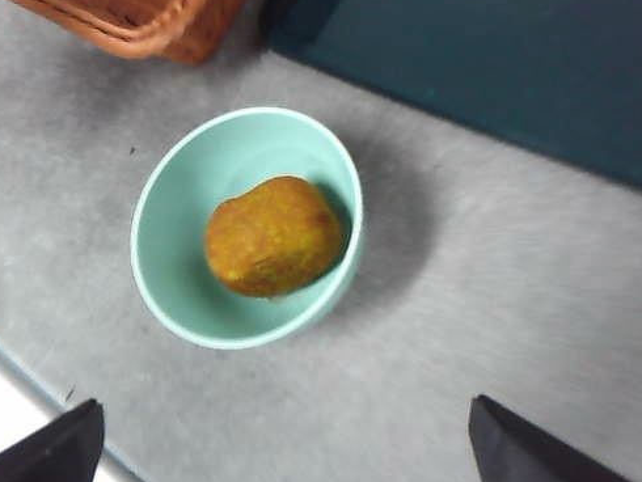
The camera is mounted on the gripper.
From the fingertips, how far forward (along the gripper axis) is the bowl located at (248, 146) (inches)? The approach depth from the fingertips to the bowl located at (248, 146) is about 8.3 in.
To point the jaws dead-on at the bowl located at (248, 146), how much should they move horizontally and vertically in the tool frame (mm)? In gripper coordinates, pointing the fingers straight at the bowl located at (248, 146) calls for a shift of 21 mm left and 23 mm up.
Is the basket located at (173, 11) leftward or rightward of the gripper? From the hand's current position, the basket located at (173, 11) is to the left.
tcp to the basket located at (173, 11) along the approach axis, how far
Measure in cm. The forward offset of the basket located at (173, 11) from the gripper's fingertips along the tool axis is 24.9 cm.
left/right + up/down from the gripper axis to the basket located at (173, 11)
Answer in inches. The sideways and vertical offset from the gripper's axis to the basket located at (173, 11) is 2.4 in left and 3.5 in up.
